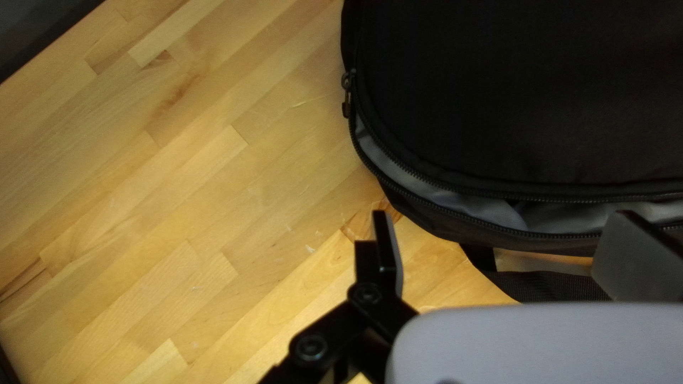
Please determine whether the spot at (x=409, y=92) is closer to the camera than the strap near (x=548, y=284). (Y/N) Y.
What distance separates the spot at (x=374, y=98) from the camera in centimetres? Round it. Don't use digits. Twenty-two centimetres.
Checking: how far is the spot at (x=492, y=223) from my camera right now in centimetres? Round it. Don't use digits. Twenty centimetres.
